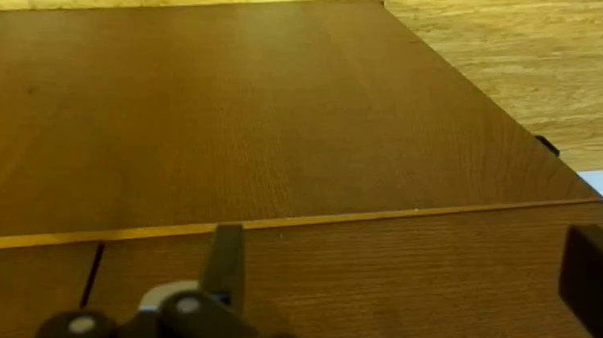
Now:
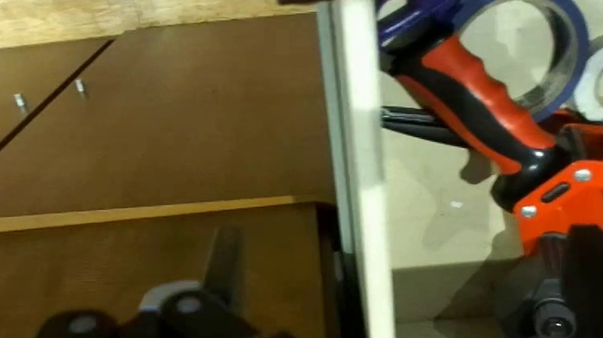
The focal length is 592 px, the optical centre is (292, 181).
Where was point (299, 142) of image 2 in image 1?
[108, 160]
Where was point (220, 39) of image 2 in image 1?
[67, 30]
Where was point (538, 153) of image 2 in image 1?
moved
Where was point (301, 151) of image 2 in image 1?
[106, 171]
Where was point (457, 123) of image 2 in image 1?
moved
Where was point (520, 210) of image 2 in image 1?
moved
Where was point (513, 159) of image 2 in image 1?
moved
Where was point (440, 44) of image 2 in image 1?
moved
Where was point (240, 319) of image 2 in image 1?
on the gripper
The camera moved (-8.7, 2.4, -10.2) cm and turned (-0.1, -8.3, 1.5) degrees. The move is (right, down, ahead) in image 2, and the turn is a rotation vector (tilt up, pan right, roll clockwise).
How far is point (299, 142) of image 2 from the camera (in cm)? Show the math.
Same point in image 1: (108, 160)
Lens distortion: small
Without the rotation = (108, 160) rotated by (0.1, 8.3, -1.5) degrees = (198, 163)
Parallax in x = 198 - 299 = -101 px
Pixels from centre = 198 - 292 = -94 px
Depth = (focal length * move right - pixels from centre * move ahead) / parallax = (592 * (-8.7) - (-94) * (-10.2)) / (-101) = (-5150.4 - 958.8) / (-101) = -6109.2 / (-101) = 60.5 cm
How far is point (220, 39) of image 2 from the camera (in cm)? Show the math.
Same point in image 1: (67, 30)
Lens distortion: small
Without the rotation = (67, 30) rotated by (0.1, 8.3, -1.5) degrees = (157, 40)
Parallax in x = 157 - 220 = -63 px
Pixels from centre = 157 - 292 = -135 px
Depth = (focal length * move right - pixels from centre * move ahead) / parallax = (592 * (-8.7) - (-135) * (-10.2)) / (-63) = (-5150.4 - 1377) / (-63) = -6527.4 / (-63) = 103.6 cm
